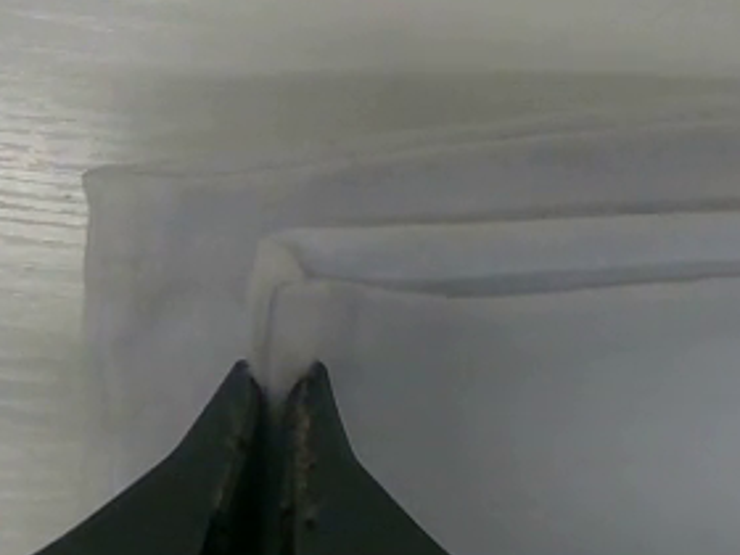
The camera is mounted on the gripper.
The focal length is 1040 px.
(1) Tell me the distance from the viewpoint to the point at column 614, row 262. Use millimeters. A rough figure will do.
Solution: 180
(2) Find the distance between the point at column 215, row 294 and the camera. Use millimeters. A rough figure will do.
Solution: 180
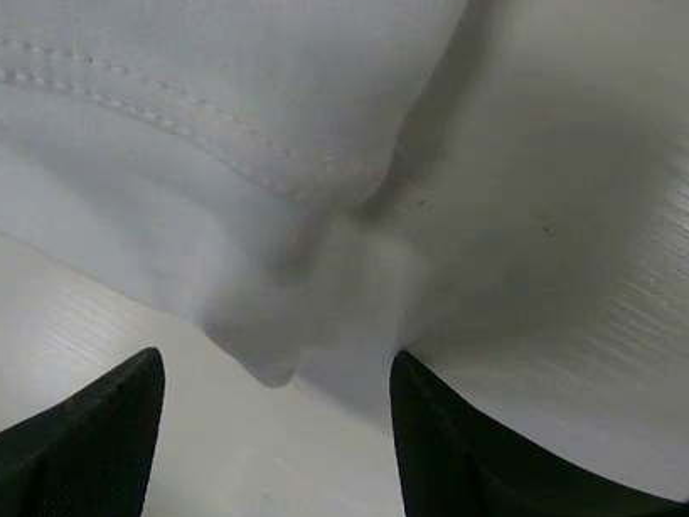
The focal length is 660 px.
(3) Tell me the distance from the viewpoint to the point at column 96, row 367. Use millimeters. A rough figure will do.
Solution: 205
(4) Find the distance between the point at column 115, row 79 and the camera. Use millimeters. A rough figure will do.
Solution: 109
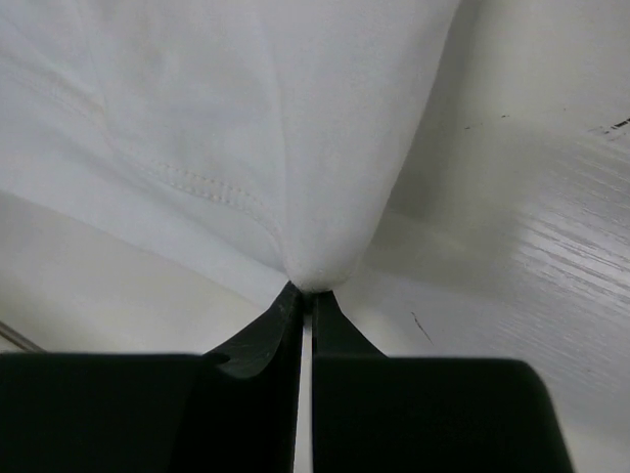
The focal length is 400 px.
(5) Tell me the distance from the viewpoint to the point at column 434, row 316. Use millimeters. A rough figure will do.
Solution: 155
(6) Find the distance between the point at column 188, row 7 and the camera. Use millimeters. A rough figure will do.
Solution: 131
